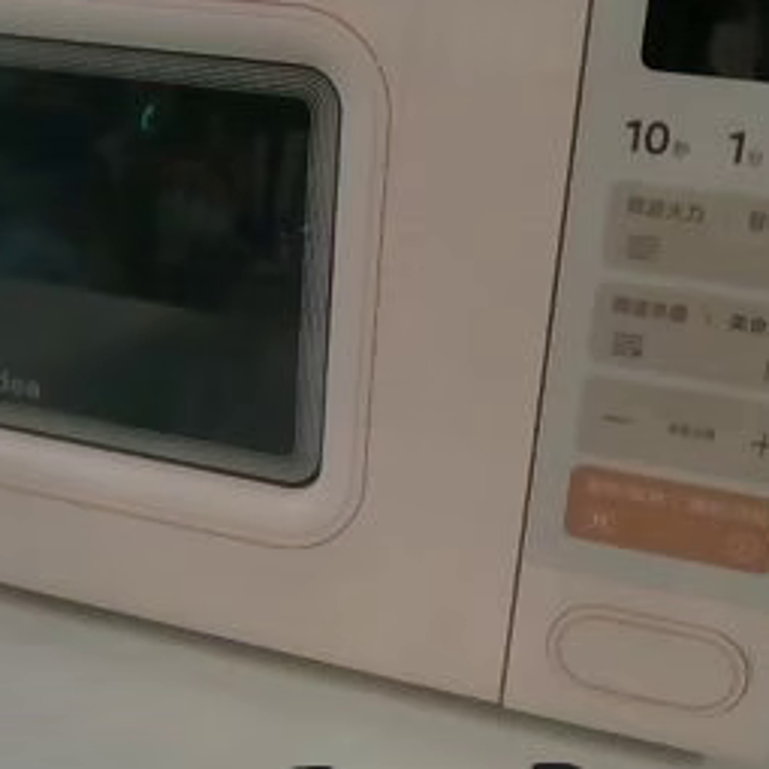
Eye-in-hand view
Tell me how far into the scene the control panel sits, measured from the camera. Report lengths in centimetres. approximately 30.2 cm
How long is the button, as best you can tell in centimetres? approximately 5.6 cm
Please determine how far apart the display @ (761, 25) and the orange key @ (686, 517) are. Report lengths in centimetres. approximately 12.8 cm
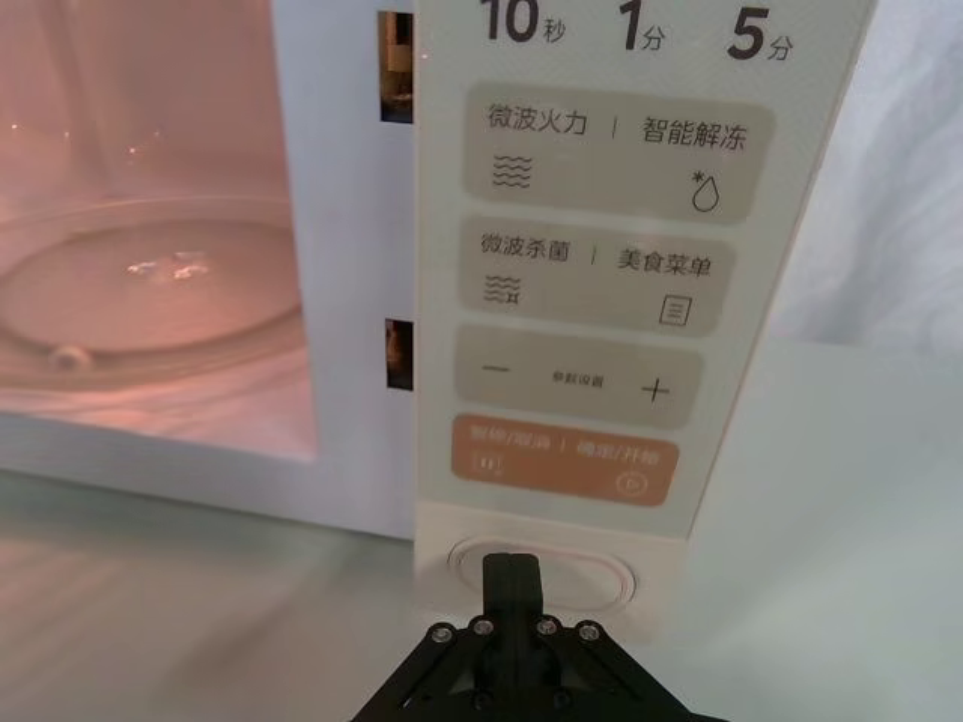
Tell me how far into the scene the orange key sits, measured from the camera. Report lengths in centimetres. approximately 15.6 cm
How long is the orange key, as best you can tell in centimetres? approximately 5.8 cm
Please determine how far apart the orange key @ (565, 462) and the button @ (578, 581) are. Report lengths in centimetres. approximately 4.7 cm
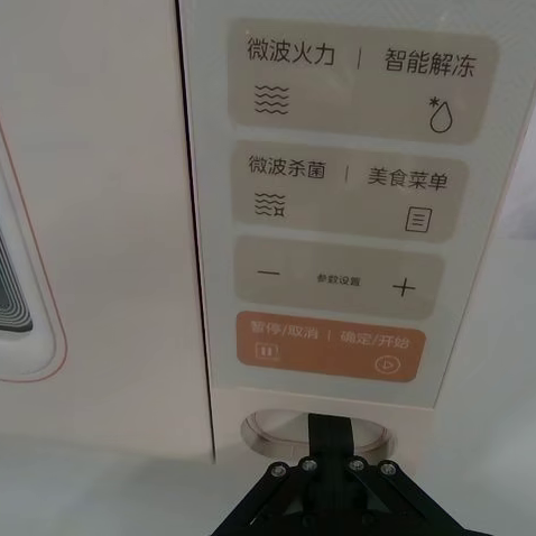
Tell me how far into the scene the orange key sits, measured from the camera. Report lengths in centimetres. approximately 13.8 cm
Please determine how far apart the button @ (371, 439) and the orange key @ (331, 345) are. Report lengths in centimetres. approximately 5.5 cm
